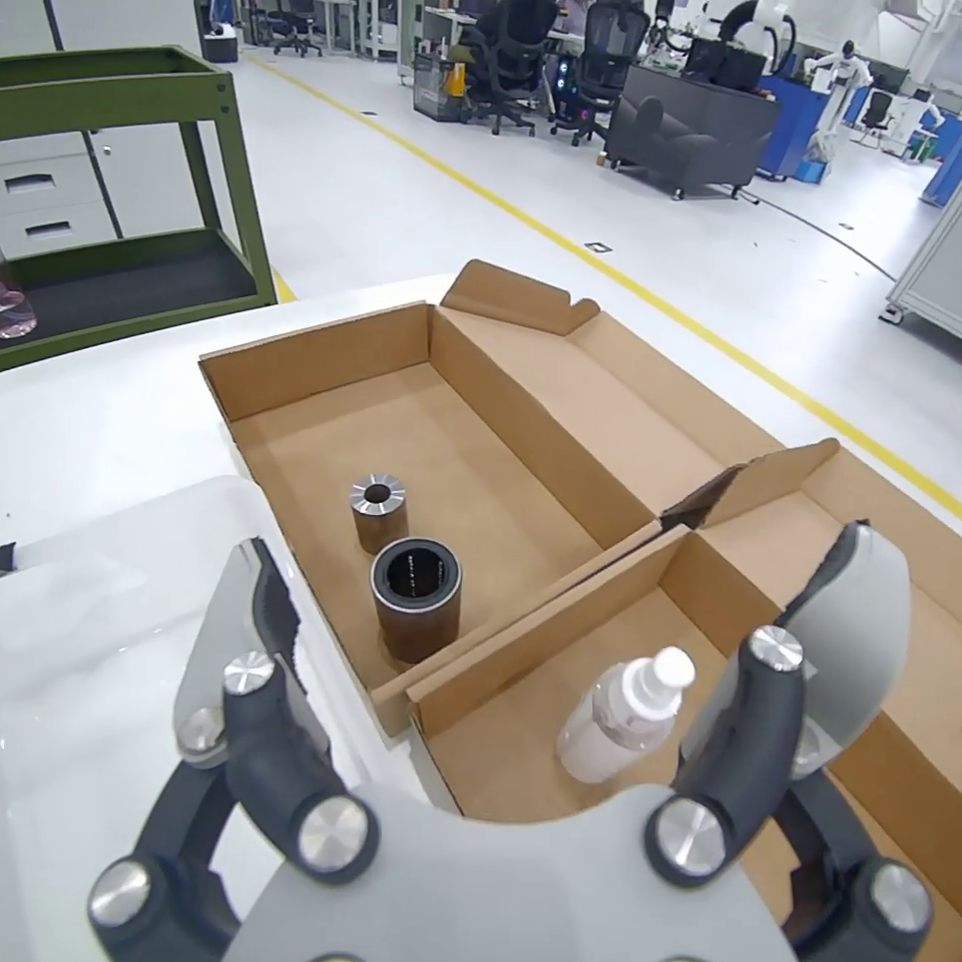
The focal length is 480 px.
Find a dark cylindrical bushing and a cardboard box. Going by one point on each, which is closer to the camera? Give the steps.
Dark cylindrical bushing: at (414, 572), depth: about 28.8 cm
Cardboard box: at (543, 440), depth: about 39.3 cm
Compare the depths: 28.8 < 39.3
Answer: dark cylindrical bushing
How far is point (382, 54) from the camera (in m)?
4.524
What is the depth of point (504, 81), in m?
3.533
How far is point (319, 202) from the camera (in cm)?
221.7
